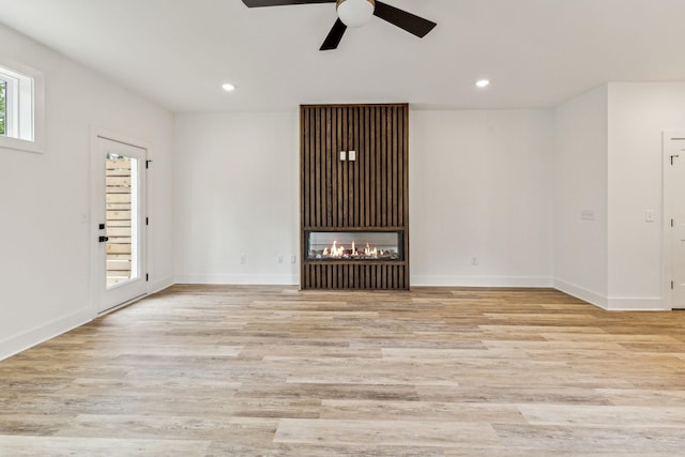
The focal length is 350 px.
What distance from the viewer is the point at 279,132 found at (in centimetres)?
557

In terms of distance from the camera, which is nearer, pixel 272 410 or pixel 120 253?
pixel 272 410

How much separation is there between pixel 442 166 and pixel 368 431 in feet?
14.5

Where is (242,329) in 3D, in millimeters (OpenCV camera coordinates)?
(-1008, 1013, 3479)

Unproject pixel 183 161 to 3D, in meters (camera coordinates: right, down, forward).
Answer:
(-2.60, -1.10, 5.65)

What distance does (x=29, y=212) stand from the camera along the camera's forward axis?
3.07 metres

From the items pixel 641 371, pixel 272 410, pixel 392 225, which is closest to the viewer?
pixel 272 410

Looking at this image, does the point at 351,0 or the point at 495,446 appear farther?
the point at 351,0

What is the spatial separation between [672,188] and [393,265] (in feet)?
11.5

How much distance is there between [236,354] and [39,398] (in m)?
1.23

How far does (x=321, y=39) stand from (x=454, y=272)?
390cm

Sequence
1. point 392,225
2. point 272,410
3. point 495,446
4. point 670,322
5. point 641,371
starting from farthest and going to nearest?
point 392,225 → point 670,322 → point 641,371 → point 272,410 → point 495,446

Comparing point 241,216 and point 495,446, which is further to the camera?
point 241,216

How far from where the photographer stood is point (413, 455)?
65.3 inches

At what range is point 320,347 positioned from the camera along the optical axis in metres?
3.00

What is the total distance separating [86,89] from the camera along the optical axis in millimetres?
3756

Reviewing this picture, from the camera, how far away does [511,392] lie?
2246mm

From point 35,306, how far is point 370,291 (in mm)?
3762

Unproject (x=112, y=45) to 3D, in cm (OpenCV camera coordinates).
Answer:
(-216, -172, 325)

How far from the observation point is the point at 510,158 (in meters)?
5.41

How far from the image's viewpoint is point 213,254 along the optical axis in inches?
222

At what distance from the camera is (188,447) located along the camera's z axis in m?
1.71

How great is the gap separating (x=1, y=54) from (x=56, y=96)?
554 millimetres
